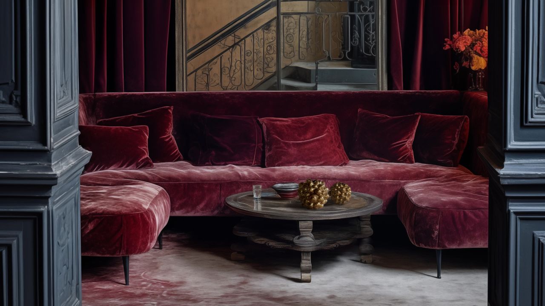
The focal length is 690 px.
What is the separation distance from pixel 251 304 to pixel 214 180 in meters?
1.19

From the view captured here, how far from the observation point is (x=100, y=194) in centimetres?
374

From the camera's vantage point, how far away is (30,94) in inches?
82.1

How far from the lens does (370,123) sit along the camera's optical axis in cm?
480

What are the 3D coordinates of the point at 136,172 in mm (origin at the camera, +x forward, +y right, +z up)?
(4328, -857, -122)

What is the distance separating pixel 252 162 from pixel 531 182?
274cm

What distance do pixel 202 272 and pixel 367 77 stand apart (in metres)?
2.54

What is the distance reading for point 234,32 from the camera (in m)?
6.92

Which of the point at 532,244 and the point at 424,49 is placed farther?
the point at 424,49

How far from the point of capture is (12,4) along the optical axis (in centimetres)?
207

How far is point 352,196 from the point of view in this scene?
395 cm

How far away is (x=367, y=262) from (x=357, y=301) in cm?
71

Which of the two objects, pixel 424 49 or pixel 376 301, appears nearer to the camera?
pixel 376 301

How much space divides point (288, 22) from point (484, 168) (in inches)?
99.4

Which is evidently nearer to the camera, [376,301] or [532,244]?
[532,244]

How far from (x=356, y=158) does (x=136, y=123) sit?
61.0 inches

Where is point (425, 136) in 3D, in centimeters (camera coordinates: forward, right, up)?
(467, 105, 11)

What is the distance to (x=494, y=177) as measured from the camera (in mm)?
2148

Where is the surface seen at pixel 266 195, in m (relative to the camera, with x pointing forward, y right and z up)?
(3.97, -0.03, -0.25)

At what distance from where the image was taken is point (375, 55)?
5.43m

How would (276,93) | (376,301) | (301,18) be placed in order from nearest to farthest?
(376,301) < (276,93) < (301,18)

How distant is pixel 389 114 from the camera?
4.96 metres

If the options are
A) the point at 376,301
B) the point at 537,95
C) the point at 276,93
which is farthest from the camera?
the point at 276,93
